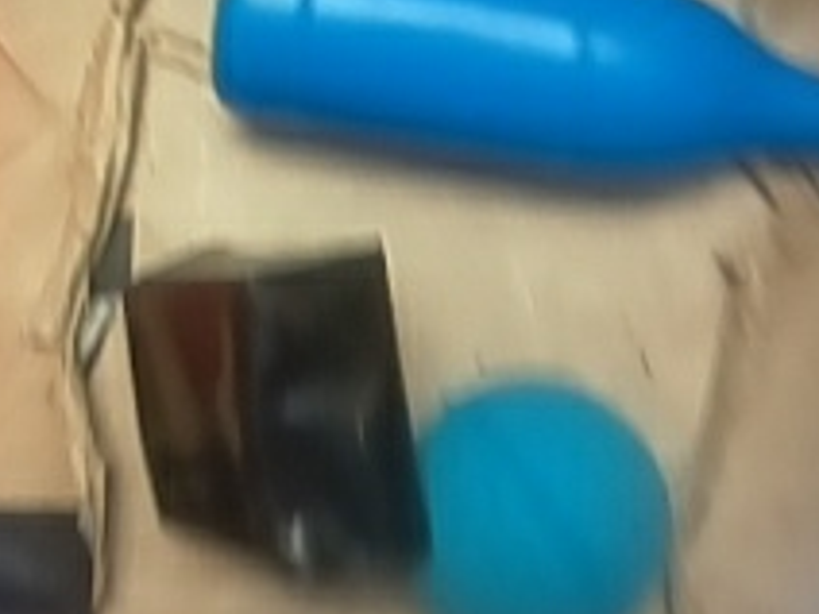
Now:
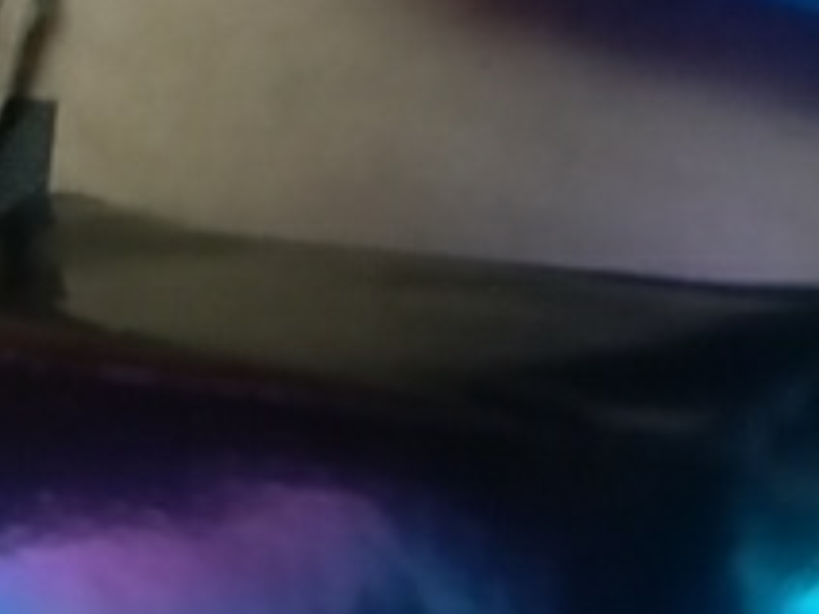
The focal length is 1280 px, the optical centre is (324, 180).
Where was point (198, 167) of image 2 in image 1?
[183, 229]
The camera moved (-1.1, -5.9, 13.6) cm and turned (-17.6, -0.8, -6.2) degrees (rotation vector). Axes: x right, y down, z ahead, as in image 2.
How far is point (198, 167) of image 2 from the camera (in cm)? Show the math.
Match in image 1: (183, 229)
Lens distortion: small
Corrected for the turn = (183, 229) rotated by (17.6, 0.8, 6.2) degrees = (213, -187)
Disparity in y = -187 - 167 = -354 px
Pixels from centre = -187 - 180 = -367 px
Depth = (focal length * move down - pixels from centre * move ahead) / disparity = (1280 * (-5.9) - (-367) * 13.6) / (-354) = (-7552 - (-4991.2)) / (-354) = -2560.8 / (-354) = 7.2 cm
